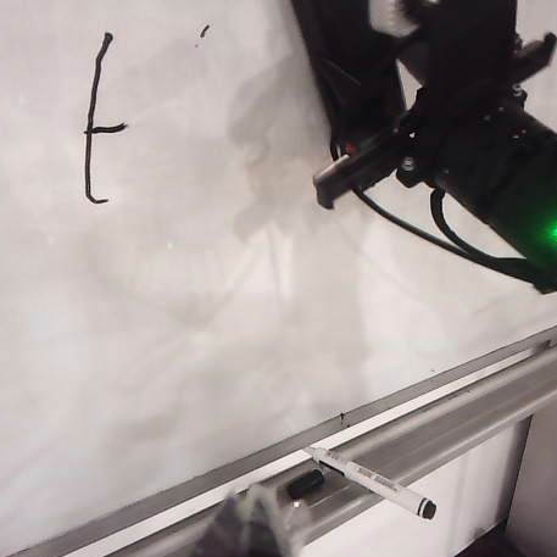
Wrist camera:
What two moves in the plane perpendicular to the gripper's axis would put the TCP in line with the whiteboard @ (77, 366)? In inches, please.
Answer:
5.1 in left / 5.1 in down.
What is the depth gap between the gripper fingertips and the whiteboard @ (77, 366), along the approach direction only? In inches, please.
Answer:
About 8.6 in.
